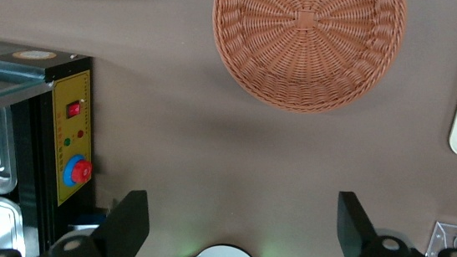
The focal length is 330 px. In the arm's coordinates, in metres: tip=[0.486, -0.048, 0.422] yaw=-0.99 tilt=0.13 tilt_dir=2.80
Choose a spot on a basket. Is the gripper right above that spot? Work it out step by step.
Basket: at (308, 12)
Spot straight below the gripper: (285, 64)
Error right in the image ≈ 0.038 m
Error up in the image ≈ 0.087 m
Image right, in the arm's axes = (cos(yaw), sin(yaw)) = (cos(-0.99), sin(-0.99)) = (0.549, -0.836)
Image up, in the arm's axes = (-sin(yaw), cos(yaw)) = (0.836, 0.549)
Move = error right * image right + error up * image up = 0.038 * (0.549, -0.836) + 0.087 * (0.836, 0.549) = (0.094, 0.016) m
New position = tip + move = (0.486, -0.048) + (0.094, 0.016) = (0.580, -0.032) m
Length of the move = sqrt(0.094^2 + 0.016^2) = 0.095 m
Lined up (within 0.02 m)? 0.095 >= 0.02, so no
